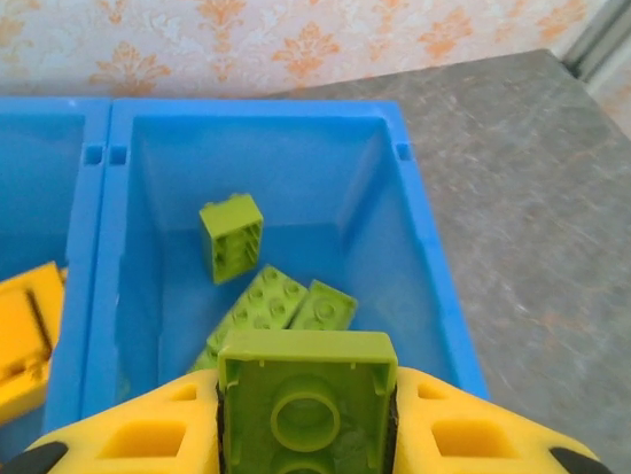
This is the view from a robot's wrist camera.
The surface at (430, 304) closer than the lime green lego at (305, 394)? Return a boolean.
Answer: False
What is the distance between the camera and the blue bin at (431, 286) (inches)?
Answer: 8.0in.
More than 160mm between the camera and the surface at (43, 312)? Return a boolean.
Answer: True
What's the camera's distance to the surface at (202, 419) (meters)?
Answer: 0.069m.
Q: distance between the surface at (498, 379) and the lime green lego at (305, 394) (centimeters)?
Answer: 27.0cm.
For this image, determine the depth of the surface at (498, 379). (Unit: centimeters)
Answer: 30.5cm.
